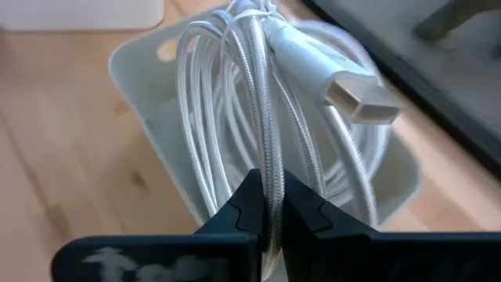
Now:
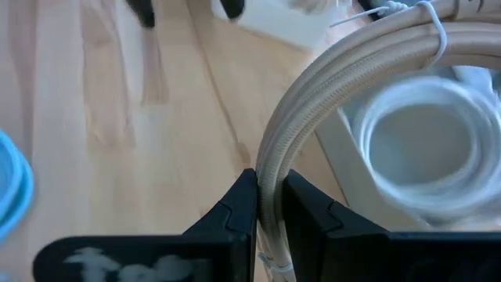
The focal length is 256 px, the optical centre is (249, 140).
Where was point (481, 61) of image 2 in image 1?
moved
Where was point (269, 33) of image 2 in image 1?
[84, 26]
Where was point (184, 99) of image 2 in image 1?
out of view
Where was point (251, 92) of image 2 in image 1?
[67, 123]
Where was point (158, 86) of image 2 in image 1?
out of view
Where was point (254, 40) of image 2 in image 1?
[66, 44]
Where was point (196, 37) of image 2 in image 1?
out of view
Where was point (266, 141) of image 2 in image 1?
moved
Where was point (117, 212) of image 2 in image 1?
out of view
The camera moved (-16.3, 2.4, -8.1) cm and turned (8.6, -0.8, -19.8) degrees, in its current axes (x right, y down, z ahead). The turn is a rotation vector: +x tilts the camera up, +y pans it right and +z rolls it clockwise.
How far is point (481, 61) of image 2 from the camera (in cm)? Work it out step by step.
Match in image 1: it moved, so can't triangulate
Depth ≈ 7.8 cm
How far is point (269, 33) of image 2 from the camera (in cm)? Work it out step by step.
Match in image 1: (84, 26)
Lens distortion: small
Corrected for the turn = (84, 26) rotated by (-8.6, 0.8, 19.8) degrees = (138, 26)
Shift in x = 138 − 269 = -131 px
Pixels from centre = 138 − 249 = -111 px
Depth = (focal length × move right − pixels from centre × move ahead) / shift = (256 × (-16.3) − (-111) × (-8.1)) / (-131) = (-4172.8 − 899.1) / (-131) = -5071.9 / (-131) = 38.7 cm
